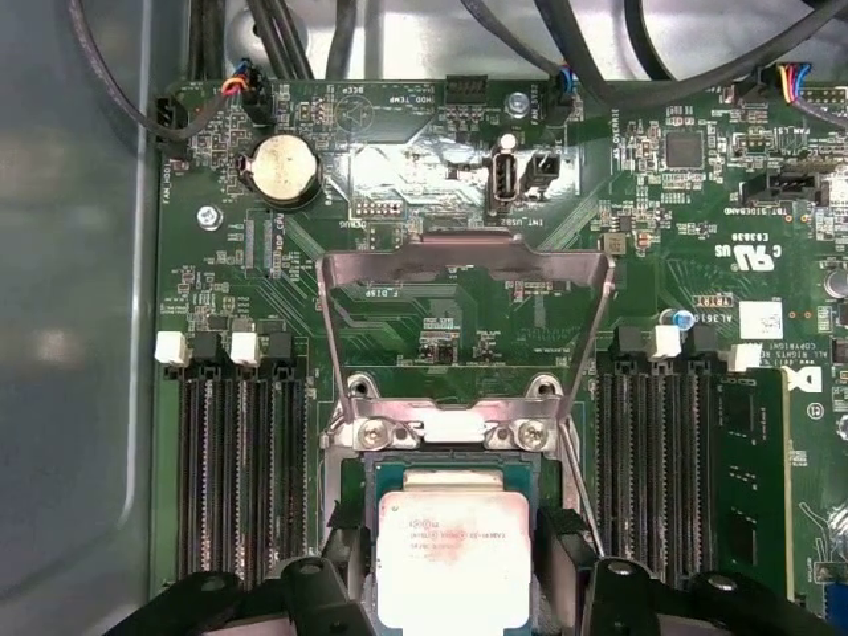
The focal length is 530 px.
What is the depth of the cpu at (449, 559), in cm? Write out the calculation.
True size ≈ 4.3 cm
Edge pixels: (376, 559), (530, 559)
Apparent size = 530 - 376 = 154 px
Depth = focal length * true size / apparent size = 530 * 4.3 / 154 = 14.8 cm
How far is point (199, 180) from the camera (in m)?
0.16
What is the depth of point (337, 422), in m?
0.16
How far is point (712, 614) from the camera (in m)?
0.09
